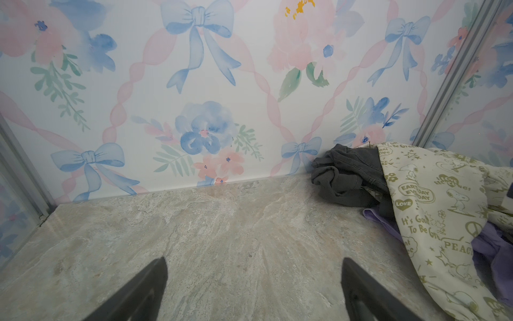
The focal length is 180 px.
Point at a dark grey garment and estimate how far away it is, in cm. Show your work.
Pixel: (348, 169)
Endpoints: (351, 206), (356, 148)
Apparent size = sqrt((356 - 351)**2 + (206 - 148)**2) = 58 px
True size ~ 15.5 cm
Depth = focal length * true size / apparent size = 180 * 15.5 / 58 = 48.1 cm
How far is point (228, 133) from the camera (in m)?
0.493
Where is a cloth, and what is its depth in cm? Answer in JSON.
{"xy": [447, 192], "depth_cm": 37.8}
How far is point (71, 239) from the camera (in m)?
0.355
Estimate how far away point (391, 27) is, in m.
0.483
